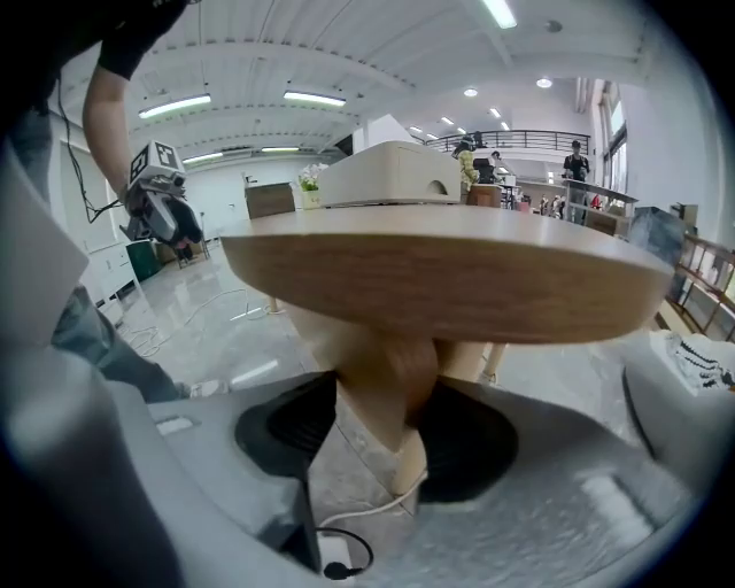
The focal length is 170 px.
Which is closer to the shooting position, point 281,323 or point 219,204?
point 281,323

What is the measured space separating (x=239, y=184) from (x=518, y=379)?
690.6cm

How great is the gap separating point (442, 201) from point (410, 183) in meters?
0.095

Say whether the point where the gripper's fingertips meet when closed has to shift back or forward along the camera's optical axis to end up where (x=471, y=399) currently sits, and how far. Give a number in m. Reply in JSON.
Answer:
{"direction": "back", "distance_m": 0.049}

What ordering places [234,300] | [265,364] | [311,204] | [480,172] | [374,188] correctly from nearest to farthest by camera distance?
[374,188], [265,364], [311,204], [234,300], [480,172]

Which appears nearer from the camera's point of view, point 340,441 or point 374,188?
point 374,188

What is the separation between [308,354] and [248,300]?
2.313 feet

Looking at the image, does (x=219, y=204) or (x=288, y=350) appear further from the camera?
(x=219, y=204)

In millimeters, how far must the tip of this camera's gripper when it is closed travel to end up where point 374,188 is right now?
246

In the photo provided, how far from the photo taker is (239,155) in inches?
151.81

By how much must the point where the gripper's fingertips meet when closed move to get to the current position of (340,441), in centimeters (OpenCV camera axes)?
(-6.3, 31.9, 23.3)

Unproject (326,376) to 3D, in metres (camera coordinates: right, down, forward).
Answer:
(-0.025, 0.051, 0.094)

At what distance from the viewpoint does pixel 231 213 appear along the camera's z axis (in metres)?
4.348

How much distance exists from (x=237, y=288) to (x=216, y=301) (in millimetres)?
193

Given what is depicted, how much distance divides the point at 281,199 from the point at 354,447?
2.079 m

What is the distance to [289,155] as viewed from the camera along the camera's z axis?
4.812m

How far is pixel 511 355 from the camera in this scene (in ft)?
1.697

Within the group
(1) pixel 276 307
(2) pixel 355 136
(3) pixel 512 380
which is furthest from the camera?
(2) pixel 355 136

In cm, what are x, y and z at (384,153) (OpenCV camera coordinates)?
(2.0, -18.5, 20.2)

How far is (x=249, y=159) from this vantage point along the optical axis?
410.2 cm

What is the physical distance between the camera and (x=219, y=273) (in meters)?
1.532

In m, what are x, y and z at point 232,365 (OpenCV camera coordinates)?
(-0.530, 0.299, 0.538)

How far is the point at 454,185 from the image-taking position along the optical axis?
0.943ft

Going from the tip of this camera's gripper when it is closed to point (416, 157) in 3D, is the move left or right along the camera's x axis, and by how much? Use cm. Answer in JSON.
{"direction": "right", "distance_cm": 7.6}

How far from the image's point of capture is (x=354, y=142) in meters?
4.073

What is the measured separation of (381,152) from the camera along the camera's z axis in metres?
0.204

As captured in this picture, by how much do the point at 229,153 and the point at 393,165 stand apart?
6.750 meters
